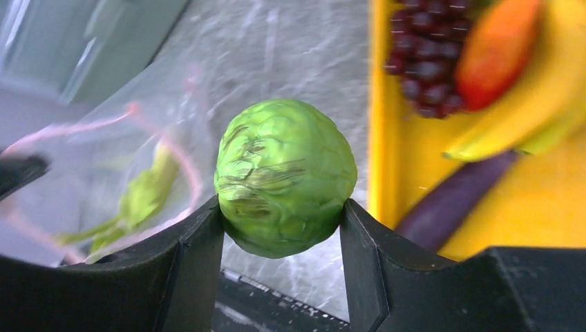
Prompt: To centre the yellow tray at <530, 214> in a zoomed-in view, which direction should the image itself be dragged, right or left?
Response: left

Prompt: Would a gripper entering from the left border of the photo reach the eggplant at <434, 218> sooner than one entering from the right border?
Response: no

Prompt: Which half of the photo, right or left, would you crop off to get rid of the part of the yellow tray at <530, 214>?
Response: right

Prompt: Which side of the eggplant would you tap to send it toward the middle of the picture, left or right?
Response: right

